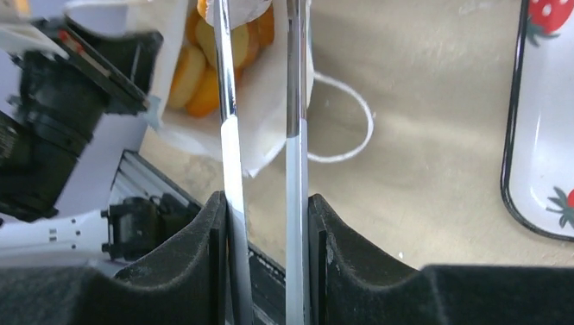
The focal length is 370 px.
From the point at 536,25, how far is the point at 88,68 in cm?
39.9

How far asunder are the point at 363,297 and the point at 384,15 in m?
0.465

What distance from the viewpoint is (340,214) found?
1.522 ft

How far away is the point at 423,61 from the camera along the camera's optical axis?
42.5 cm

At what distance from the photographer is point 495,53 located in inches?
14.92

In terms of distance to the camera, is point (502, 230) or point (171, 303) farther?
point (502, 230)

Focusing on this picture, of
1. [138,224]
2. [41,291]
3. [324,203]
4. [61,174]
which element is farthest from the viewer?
[138,224]

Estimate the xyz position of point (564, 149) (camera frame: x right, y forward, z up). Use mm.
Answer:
(242, 331, 11)

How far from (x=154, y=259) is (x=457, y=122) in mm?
379

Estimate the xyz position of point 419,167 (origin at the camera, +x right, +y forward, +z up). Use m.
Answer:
(0.144, 0.411, -0.006)

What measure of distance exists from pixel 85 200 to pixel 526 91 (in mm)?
804

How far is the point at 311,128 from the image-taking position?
510 millimetres

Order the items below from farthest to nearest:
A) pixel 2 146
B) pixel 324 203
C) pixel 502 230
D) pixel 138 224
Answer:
pixel 138 224
pixel 502 230
pixel 2 146
pixel 324 203

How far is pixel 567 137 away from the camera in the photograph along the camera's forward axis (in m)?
0.331

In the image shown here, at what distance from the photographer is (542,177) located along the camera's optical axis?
13.30 inches

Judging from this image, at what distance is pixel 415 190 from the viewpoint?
410 millimetres

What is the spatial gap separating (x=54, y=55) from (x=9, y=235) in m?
0.305

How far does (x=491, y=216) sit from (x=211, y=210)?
1.080ft

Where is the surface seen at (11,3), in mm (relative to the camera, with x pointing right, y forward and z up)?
(-180, 233, 104)

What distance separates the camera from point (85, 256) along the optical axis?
483 mm

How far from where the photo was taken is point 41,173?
0.874ft

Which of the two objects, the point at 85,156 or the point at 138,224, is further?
the point at 85,156

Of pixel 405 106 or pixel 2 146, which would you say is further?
pixel 405 106
